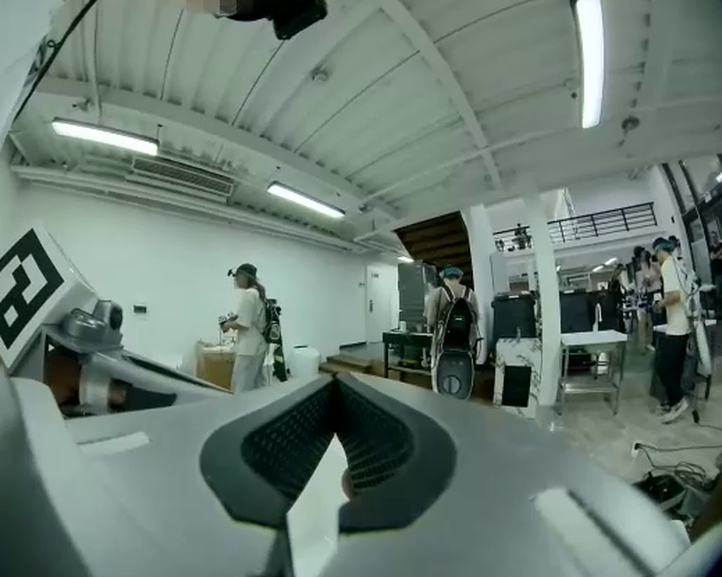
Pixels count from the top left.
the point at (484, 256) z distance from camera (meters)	3.6
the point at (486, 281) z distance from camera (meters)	3.4
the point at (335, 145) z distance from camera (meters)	1.9
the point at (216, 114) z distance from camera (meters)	1.3
